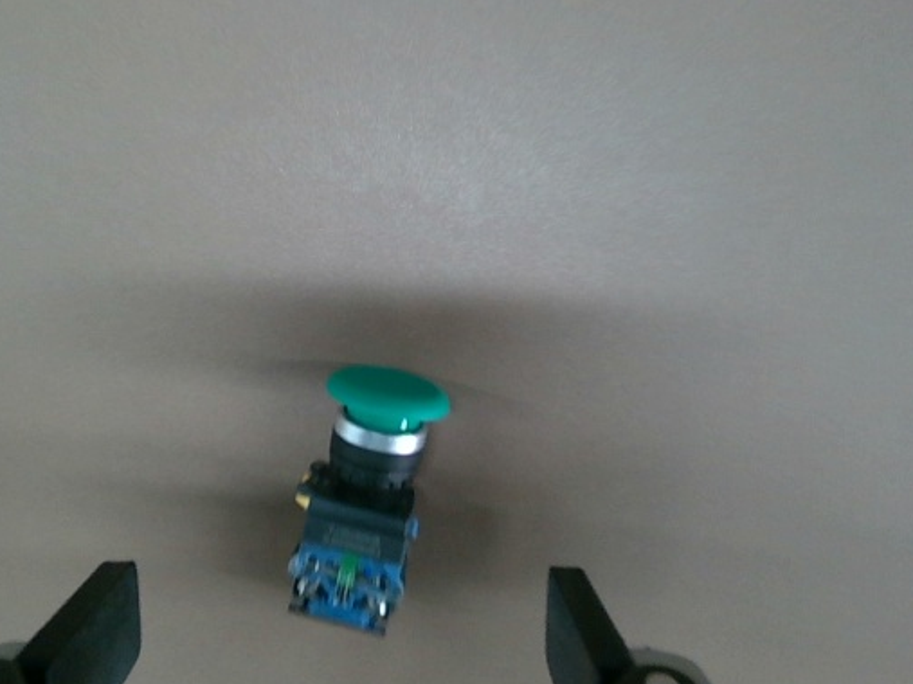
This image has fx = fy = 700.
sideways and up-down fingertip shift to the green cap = right by 0.008 m / up by 0.034 m
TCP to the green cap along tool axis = 0.049 m
